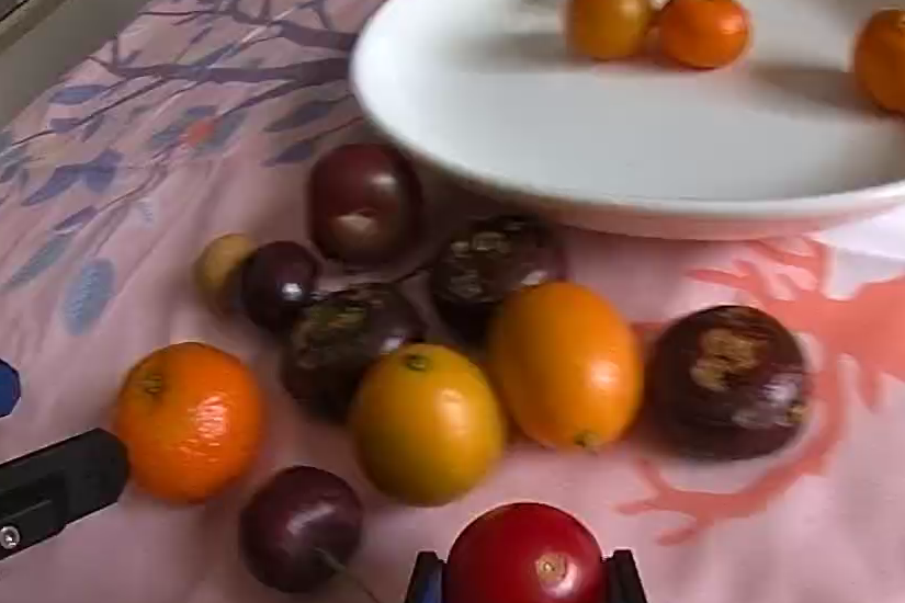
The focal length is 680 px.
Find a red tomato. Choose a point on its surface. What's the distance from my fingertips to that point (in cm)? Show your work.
Where the fingertips would meet: pixel (535, 588), depth ≈ 12.9 cm
Red tomato: pixel (523, 584), depth ≈ 10.8 cm
Ahead = object depth - fingertip depth = 10.8 - 12.9 = -2.1 cm
Right of the fingertips ≈ -0.2 cm
Down from the fingertips ≈ -0.7 cm
Distance = √(ahead² + right² + down²) = √((-2.1)² + (-0.2)² + (-0.7)²) = 2.2 cm
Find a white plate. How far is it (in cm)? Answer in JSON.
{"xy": [772, 144], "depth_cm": 21.0}
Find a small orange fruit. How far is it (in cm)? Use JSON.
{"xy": [188, 416], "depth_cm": 15.3}
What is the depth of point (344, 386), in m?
0.17
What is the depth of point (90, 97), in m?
0.37
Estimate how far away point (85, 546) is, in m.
0.17
